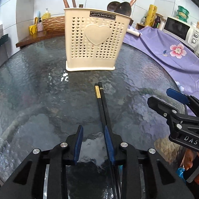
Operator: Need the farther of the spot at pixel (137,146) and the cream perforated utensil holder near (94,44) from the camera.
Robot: That's the cream perforated utensil holder near (94,44).
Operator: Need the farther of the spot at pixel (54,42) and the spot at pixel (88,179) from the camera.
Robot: That's the spot at pixel (54,42).
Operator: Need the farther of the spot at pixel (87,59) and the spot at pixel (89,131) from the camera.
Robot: That's the spot at pixel (87,59).
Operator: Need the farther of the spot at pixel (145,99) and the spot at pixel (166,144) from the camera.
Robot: That's the spot at pixel (145,99).
